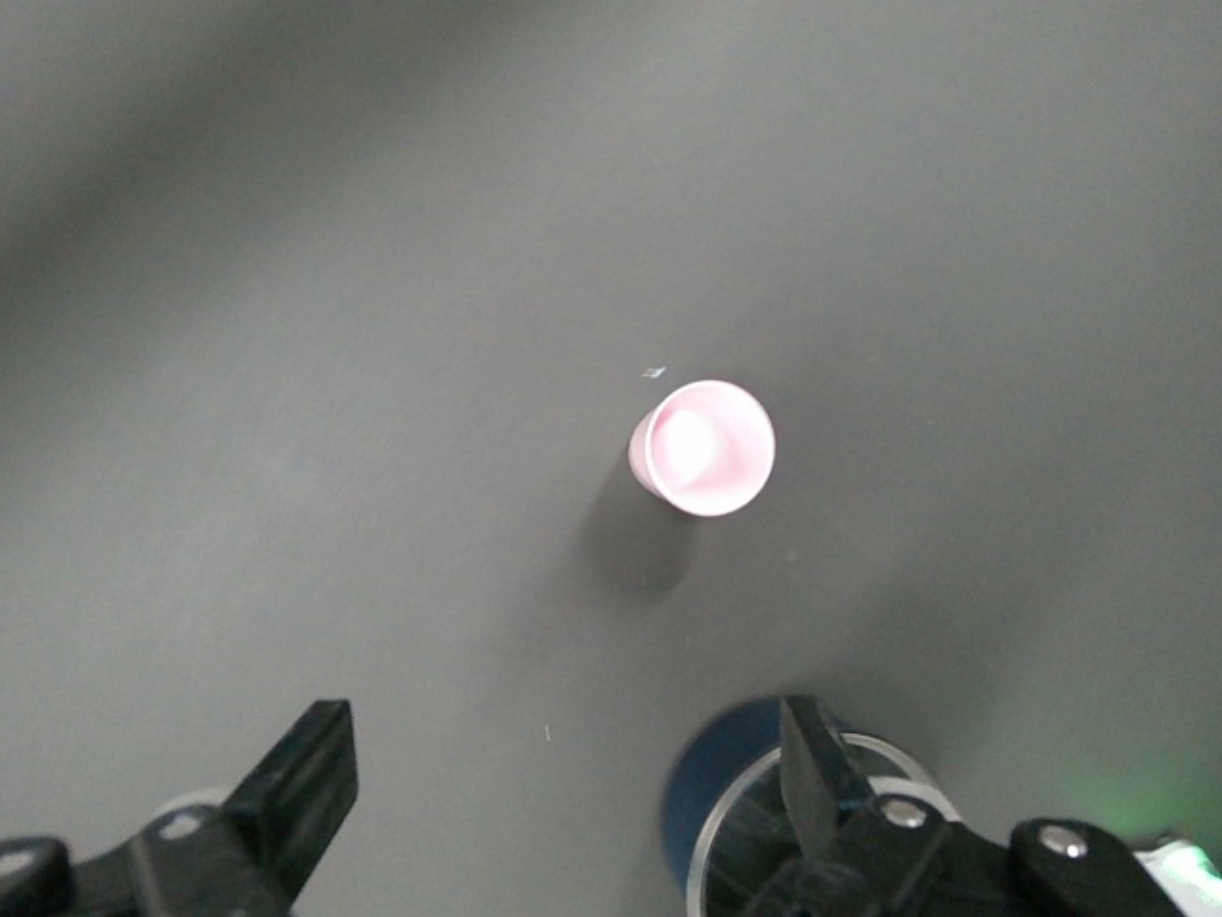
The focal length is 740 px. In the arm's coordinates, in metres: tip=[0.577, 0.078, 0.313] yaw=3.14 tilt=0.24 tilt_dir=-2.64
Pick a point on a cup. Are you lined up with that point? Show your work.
Cup: pixel (705, 449)
Where the gripper would land: (500, 579)
Error right in the picture ≈ 0.126 m
Error up in the picture ≈ 0.079 m
Picture right, in the arm's axes = (cos(yaw), sin(yaw)) = (cos(3.14), sin(3.14)) = (-1.000, 0.002)
Picture up, in the arm's axes = (-sin(yaw), cos(yaw)) = (-0.002, -1.000)
Move = error right × picture right + error up × picture up = 0.126 × (-1.000, 0.002) + 0.079 × (-0.002, -1.000) = (-0.126, -0.079) m
New position = tip + move = (0.577, 0.078) + (-0.126, -0.079) = (0.451, -0.001) m
Distance to move = √((-0.126)² + (-0.079)²) = 0.149 m
Lined up (within 0.02 m)? 0.149 ≥ 0.02, so no
